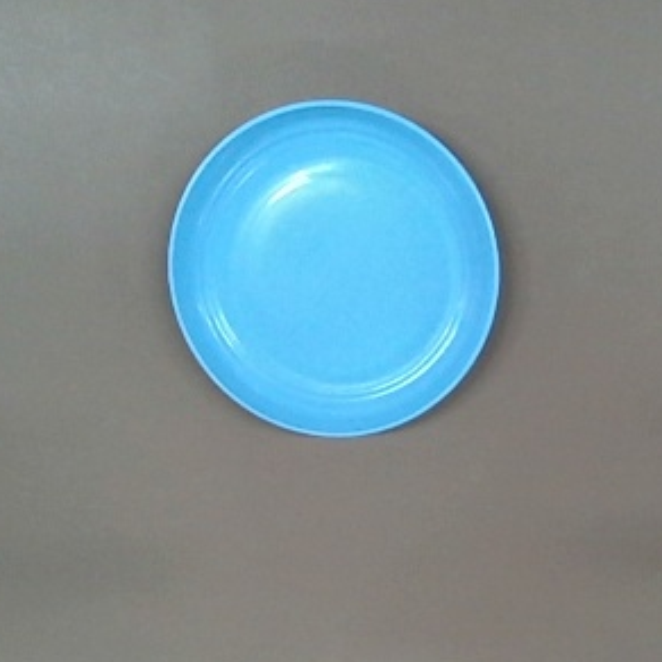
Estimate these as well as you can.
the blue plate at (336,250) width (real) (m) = 0.196
